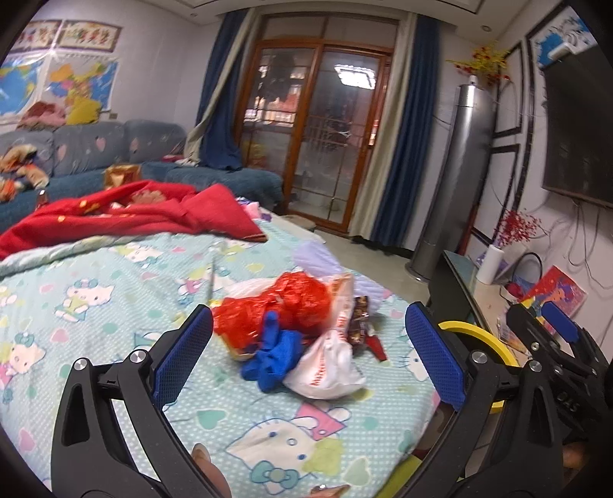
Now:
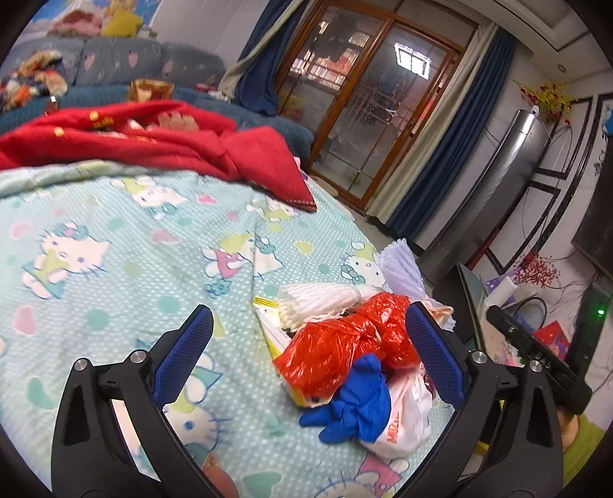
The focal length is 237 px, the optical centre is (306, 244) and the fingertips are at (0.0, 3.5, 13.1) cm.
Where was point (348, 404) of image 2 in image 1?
[265, 351]
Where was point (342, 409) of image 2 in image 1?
[261, 355]
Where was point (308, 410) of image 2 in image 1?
[243, 363]
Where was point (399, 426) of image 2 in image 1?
[323, 375]
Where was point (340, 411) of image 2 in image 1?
[260, 357]
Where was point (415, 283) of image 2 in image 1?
[329, 265]
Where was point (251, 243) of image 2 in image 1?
[209, 270]
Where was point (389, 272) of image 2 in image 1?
[301, 261]
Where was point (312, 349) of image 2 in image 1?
[232, 316]
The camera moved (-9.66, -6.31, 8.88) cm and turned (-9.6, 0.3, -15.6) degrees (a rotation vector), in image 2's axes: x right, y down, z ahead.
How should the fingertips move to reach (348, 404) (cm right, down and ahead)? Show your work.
Same point in image 1: (265, 351)
Lens distortion: too large to triangulate
Depth by eye ≈ 14.4 cm
Right of the camera ≈ 3.2 cm
Down from the camera ≈ 11.9 cm
Offset = (right, down, depth) − fingertips = (3.2, 11.9, 14.4) − (0.0, 3.5, 13.1) = (3.2, 8.4, 1.3) cm
If I closed now, would that point be between the fingertips? no
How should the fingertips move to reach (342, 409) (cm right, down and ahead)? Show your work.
Same point in image 1: (261, 355)
Lens distortion: too large to triangulate
Depth by eye ≈ 14.3 cm
Right of the camera ≈ 2.7 cm
Down from the camera ≈ 12.3 cm
Offset = (right, down, depth) − fingertips = (2.7, 12.3, 14.3) − (0.0, 3.5, 13.1) = (2.7, 8.8, 1.2) cm
If I closed now, would that point be between the fingertips? no
